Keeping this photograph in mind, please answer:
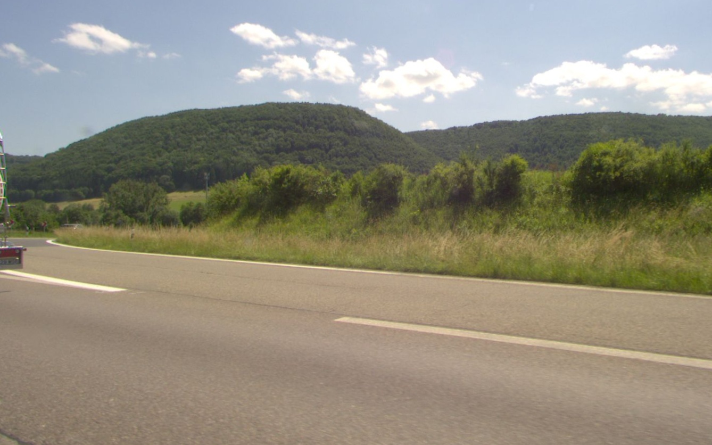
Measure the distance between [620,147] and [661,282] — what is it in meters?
18.5

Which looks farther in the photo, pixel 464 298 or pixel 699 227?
pixel 699 227

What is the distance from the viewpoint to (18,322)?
26.0 feet

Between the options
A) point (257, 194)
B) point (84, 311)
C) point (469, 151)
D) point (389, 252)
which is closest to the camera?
point (84, 311)

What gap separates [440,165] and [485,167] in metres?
3.42

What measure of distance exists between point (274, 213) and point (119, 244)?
13147 mm

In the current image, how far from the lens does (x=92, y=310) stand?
8.76 metres

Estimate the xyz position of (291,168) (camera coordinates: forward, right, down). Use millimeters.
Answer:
(39902, -4784, -3917)

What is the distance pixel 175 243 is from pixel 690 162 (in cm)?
2465

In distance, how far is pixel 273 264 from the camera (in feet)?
55.7

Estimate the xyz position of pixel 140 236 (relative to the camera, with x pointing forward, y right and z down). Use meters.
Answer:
(27.00, -10.53, 0.62)

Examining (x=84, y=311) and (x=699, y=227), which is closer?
(x=84, y=311)

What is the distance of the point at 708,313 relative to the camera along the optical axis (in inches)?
301

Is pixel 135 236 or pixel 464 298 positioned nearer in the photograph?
pixel 464 298

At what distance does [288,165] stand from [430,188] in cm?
1237

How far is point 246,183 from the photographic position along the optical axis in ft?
135

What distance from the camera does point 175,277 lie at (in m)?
13.5

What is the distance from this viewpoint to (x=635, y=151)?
25856 millimetres

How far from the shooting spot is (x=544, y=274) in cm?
1197

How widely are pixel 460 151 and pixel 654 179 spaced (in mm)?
11103

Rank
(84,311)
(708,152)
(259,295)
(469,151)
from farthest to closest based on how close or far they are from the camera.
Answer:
1. (469,151)
2. (708,152)
3. (259,295)
4. (84,311)

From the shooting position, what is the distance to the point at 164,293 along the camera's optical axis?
10.6 m

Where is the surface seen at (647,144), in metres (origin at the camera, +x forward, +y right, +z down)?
(26.09, 15.36, -3.96)
